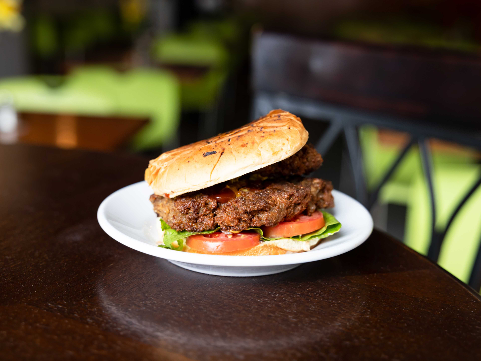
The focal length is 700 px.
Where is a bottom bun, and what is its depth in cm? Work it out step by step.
Pixel: (255, 250)
Edges: (183, 251), (320, 241)
Apparent size = sqrt((320 - 183)^2 + (251 - 241)^2) = 137 px
True size ≈ 9.4 cm
Distance = focal length * true size / apparent size = 700 * 9.4 / 137 = 48.0 cm
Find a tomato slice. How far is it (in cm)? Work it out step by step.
Pixel: (223, 241)
Edges: (185, 243), (259, 238)
Apparent size = sqrt((259 - 185)^2 + (243 - 238)^2) = 74 px
True size ≈ 5.0 cm
Distance = focal length * true size / apparent size = 700 * 5.0 / 74 = 47.3 cm
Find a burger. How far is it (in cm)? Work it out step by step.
Pixel: (243, 191)
Edges: (151, 200), (331, 184)
Apparent size = sqrt((331 - 151)^2 + (200 - 184)^2) = 181 px
True size ≈ 12.4 cm
Distance = focal length * true size / apparent size = 700 * 12.4 / 181 = 48.0 cm
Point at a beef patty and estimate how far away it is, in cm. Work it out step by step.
Pixel: (245, 204)
Edges: (157, 214), (330, 194)
Apparent size = sqrt((330 - 157)^2 + (214 - 194)^2) = 174 px
True size ≈ 11.9 cm
Distance = focal length * true size / apparent size = 700 * 11.9 / 174 = 47.9 cm
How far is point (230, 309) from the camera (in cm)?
41.3
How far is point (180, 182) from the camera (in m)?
0.464
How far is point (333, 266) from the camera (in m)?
0.471
